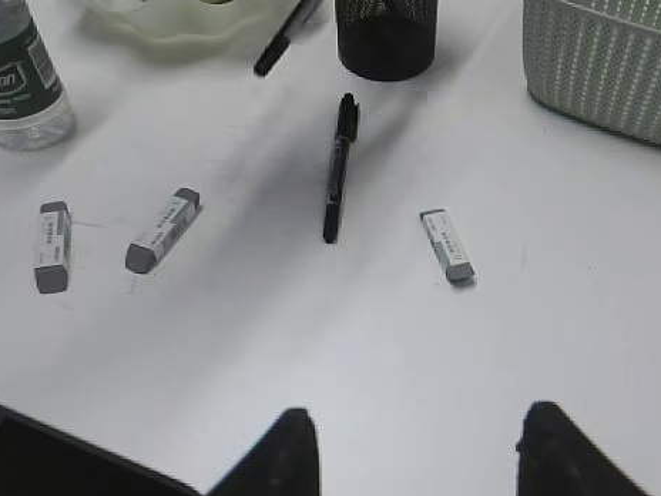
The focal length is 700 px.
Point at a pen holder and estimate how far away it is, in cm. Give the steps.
Position in the image: (388, 36)
Edge pixels: (338, 40), (435, 40)
Size in the image = 435 - 338 = 97 px
Actual size ≈ 7.0 cm
Depth = focal length · actual size / size in the image = 700 · 7.0 / 97 = 50.5 cm
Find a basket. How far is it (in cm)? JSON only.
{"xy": [616, 64], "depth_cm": 44.3}
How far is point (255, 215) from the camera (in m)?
0.429
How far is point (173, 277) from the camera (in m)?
0.400
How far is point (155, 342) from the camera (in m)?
0.375
